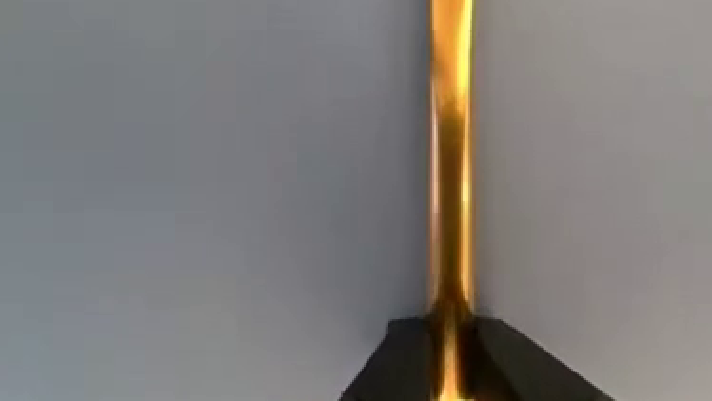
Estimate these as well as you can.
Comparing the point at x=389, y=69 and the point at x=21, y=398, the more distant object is the point at x=21, y=398.
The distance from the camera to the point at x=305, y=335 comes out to 108 mm.
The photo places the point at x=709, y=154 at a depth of 96 mm.
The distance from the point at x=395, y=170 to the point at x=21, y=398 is 81 mm.
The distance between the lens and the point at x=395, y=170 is 98 mm.
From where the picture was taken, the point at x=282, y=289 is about 105 mm away.
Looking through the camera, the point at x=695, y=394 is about 112 mm away.
